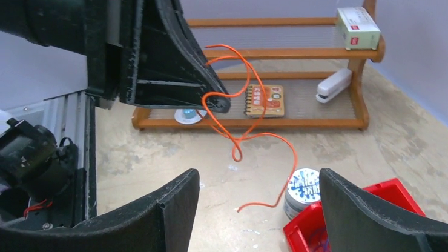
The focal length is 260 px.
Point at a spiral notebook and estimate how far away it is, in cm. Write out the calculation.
Pixel: (275, 106)
Endpoints: (246, 100), (284, 100)
Span in the image = 284 - 246 = 38 px
Physical span ≈ 8.3 cm
Depth = focal length × physical span / span in the image = 260 × 8.3 / 38 = 56.8 cm
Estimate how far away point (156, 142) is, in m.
0.551
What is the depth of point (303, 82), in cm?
64.9
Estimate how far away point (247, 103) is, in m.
0.577
